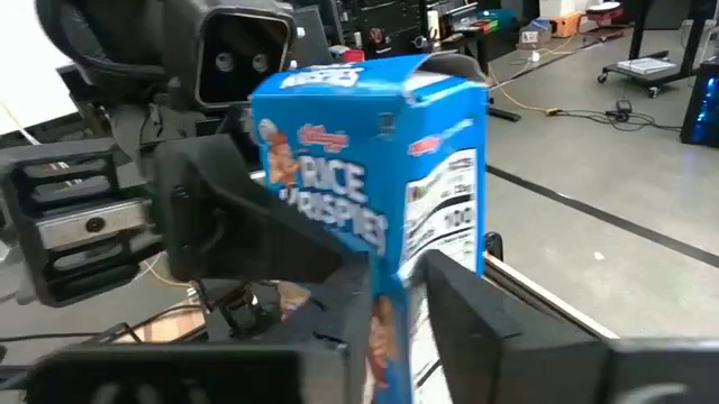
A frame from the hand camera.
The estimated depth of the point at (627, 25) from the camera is 189.3 in.
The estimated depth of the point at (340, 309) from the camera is 2.7 in.
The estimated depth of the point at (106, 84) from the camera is 7.7 in.
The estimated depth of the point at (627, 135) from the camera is 104.1 in.
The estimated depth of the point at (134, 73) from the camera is 7.3 in.
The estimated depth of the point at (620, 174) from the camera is 89.5 in.
